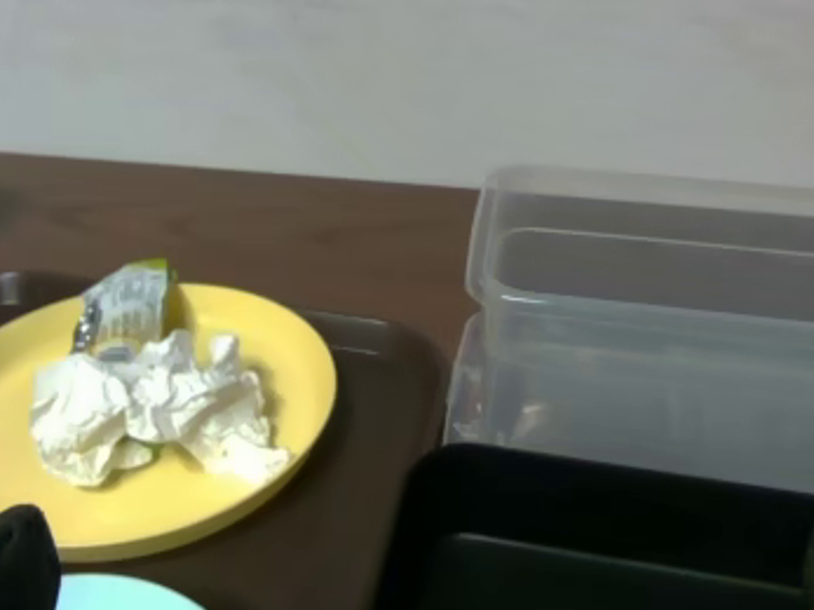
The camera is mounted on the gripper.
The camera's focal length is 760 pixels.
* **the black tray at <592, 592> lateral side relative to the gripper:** right
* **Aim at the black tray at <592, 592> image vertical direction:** down
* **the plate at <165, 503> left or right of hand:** left
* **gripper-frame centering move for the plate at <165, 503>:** 0.104 m left, 0.137 m down
